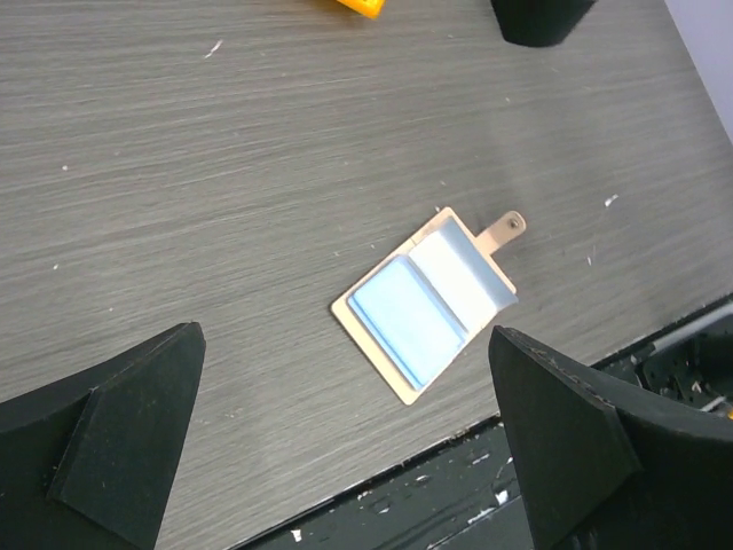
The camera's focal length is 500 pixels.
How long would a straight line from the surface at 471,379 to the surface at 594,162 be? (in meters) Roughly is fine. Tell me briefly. It comes to 0.31 m.
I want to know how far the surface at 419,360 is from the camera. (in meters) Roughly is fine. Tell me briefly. 0.41 m from the camera.
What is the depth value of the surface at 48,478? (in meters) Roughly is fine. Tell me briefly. I'd say 0.07 m.
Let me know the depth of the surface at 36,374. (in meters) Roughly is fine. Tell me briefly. Depth: 0.31 m.
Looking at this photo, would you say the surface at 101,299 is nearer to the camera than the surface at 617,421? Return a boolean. False
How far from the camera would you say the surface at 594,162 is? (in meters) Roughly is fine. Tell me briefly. 0.57 m or so.
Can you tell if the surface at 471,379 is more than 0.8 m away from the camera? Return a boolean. False
